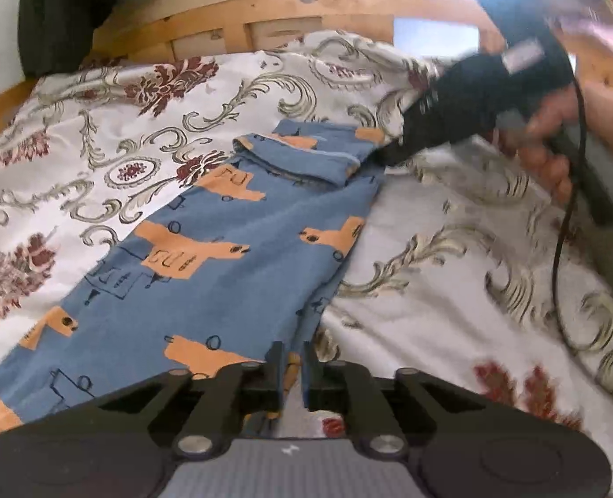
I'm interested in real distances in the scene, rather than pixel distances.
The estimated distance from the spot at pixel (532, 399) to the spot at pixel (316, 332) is 137 millimetres.
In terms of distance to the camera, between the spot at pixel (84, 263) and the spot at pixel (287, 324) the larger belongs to the spot at pixel (84, 263).
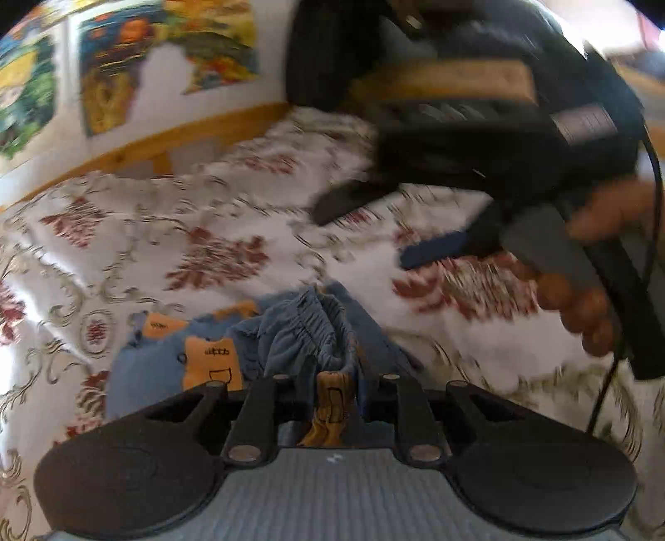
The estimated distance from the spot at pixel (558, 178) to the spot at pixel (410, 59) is 623 millimetres.
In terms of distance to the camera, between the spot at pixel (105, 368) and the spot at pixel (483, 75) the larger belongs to the spot at pixel (483, 75).
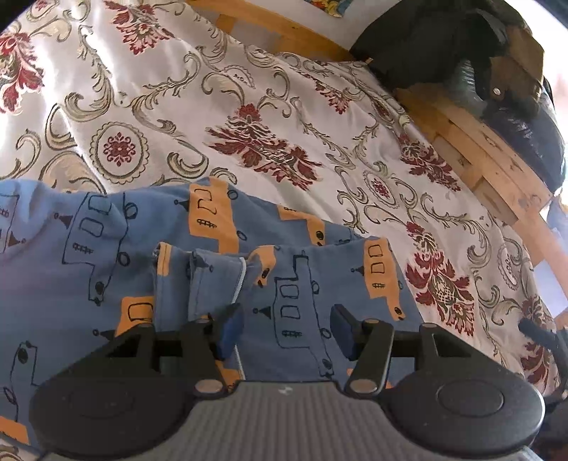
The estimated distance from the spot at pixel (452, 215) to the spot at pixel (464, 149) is 285 millimetres.
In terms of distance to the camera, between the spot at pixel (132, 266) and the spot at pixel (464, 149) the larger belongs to the spot at pixel (464, 149).
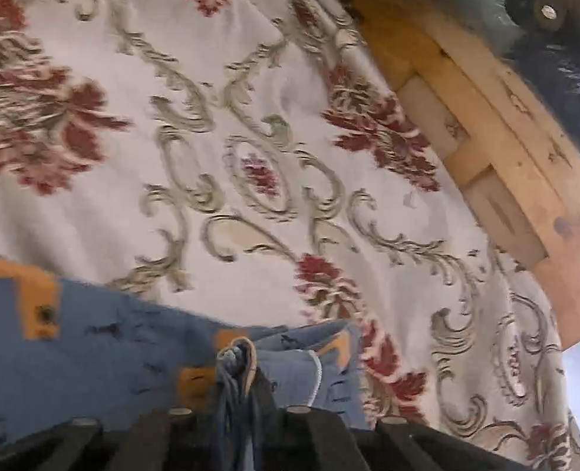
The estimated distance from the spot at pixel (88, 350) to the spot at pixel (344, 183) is 301 millimetres.
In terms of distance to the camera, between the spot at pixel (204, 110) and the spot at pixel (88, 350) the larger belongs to the spot at pixel (204, 110).
